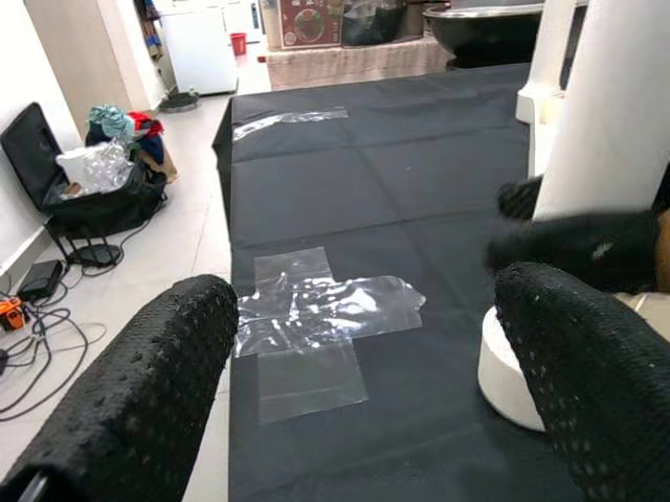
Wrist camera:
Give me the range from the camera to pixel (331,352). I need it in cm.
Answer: About 23.7 cm
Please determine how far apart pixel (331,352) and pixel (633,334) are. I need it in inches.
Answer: About 7.3 in
